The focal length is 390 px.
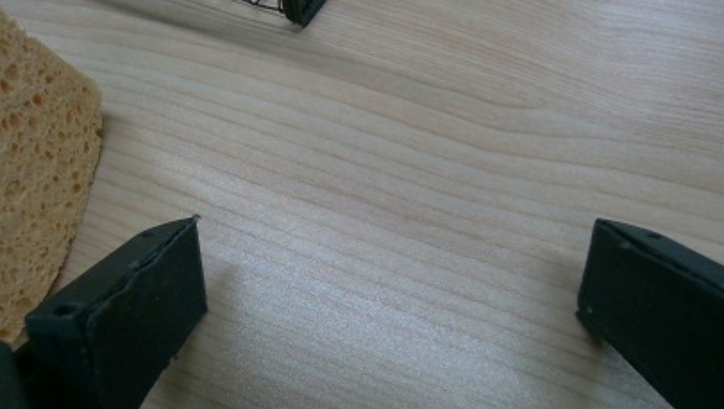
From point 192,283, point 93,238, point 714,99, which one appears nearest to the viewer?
point 192,283

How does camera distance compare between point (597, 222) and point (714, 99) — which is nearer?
point (597, 222)

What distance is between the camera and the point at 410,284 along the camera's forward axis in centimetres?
9.8

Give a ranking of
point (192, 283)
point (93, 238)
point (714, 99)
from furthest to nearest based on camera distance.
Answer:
point (714, 99) > point (93, 238) > point (192, 283)

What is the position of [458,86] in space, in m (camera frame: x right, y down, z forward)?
(0.032, -0.039, 0.128)

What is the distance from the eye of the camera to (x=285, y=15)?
143 mm

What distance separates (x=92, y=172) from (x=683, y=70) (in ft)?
0.63

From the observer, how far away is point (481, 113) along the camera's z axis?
0.12 meters

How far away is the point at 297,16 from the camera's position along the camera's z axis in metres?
0.14

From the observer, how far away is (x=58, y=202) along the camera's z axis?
0.320 feet

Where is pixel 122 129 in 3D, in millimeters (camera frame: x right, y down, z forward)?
(-75, -24, 120)

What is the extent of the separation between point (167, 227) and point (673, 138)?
143 mm

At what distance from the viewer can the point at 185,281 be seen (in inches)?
3.02

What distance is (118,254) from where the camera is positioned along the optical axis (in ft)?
0.22

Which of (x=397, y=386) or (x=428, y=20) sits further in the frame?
(x=428, y=20)

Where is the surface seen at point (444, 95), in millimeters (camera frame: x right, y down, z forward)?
(27, -35, 126)

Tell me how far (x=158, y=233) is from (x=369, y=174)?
0.190 feet

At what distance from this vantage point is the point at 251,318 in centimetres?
9.4

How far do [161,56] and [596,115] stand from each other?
146 mm

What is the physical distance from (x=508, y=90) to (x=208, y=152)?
97mm

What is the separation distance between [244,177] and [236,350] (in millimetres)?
48

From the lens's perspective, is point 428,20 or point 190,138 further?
point 428,20

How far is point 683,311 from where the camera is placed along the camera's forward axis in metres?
0.06
